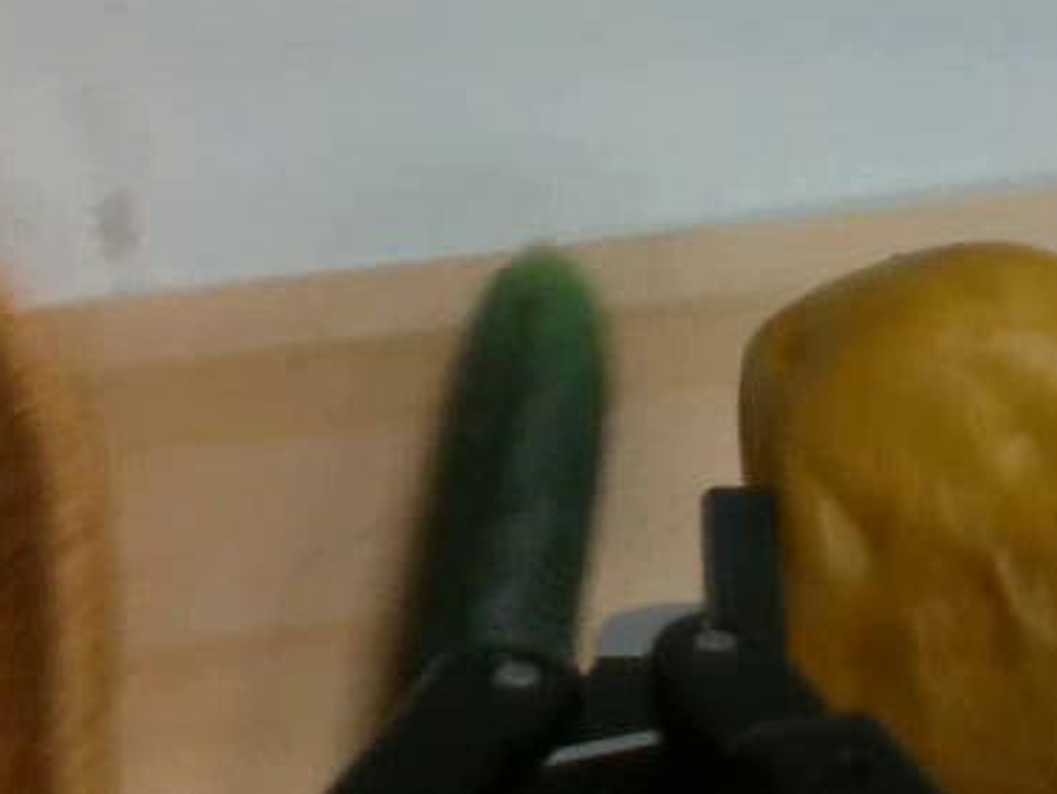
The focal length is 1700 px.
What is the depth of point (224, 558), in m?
0.40
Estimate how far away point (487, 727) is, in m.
0.12
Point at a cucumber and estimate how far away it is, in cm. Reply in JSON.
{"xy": [518, 445], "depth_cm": 37.3}
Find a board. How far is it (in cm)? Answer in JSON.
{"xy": [261, 408], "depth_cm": 41.7}
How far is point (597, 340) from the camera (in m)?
0.39
